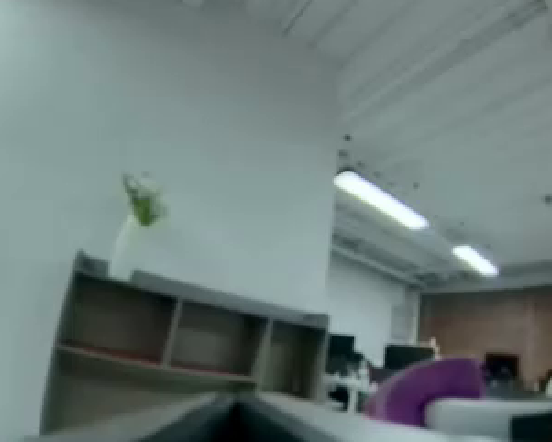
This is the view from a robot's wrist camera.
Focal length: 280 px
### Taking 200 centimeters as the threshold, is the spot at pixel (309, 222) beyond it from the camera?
No

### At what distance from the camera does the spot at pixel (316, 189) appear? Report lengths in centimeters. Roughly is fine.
135 centimeters

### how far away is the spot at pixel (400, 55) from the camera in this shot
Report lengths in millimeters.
1624 millimeters

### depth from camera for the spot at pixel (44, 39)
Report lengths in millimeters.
809 millimeters

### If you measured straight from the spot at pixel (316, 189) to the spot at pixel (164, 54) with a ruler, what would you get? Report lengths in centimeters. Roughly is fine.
93 centimeters

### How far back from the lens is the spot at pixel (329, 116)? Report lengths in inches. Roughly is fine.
62 inches

